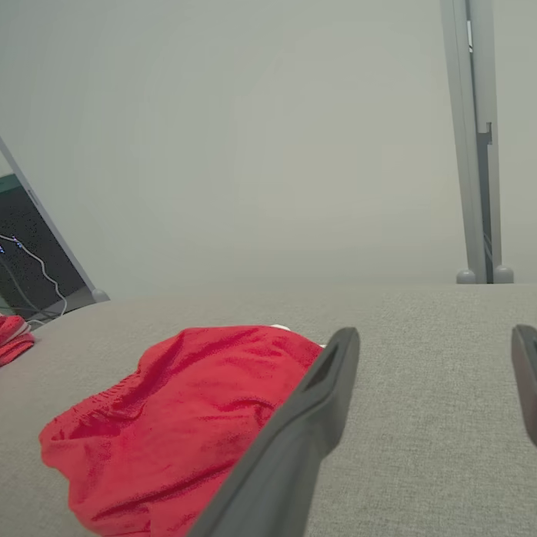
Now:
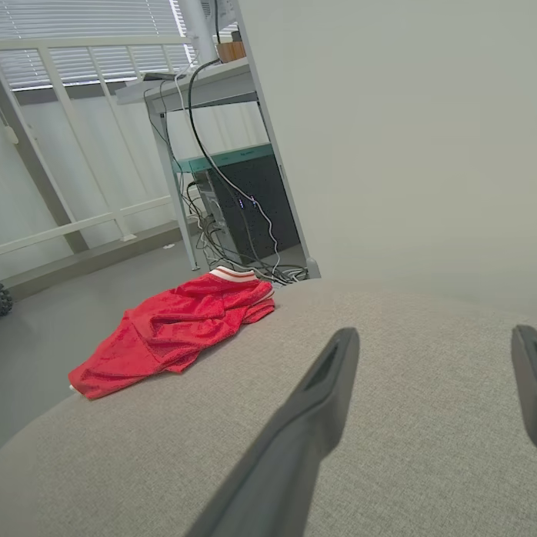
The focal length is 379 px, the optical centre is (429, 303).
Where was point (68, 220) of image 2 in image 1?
out of view
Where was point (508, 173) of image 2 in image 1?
[283, 162]
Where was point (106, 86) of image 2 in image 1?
out of view
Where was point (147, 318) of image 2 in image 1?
out of view
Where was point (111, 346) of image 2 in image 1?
out of view
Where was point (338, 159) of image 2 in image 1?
[99, 172]
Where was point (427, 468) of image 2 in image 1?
hidden
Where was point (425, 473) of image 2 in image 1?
hidden
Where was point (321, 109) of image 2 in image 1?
[63, 120]
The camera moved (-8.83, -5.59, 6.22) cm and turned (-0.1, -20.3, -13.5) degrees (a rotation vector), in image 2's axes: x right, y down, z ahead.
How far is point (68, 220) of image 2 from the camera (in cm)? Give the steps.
In image 1: out of view, so can't triangulate
Estimated depth ~ 192.9 cm
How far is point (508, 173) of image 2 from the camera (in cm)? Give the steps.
In image 1: (283, 162)
Lens distortion: small
Without the rotation = (283, 162) rotated by (0.1, 20.3, 13.5) degrees = (457, 155)
Parallax in x = 457 - 508 = -51 px
Pixels from centre = 457 - 429 = 28 px
Depth = (focal length * move right - pixels from centre * move ahead) / parallax = (379 * (-8.83) - 28 * 6.22) / (-51) = (-3346.57 - 174.16) / (-51) = -3520.73 / (-51) = 69.0 cm
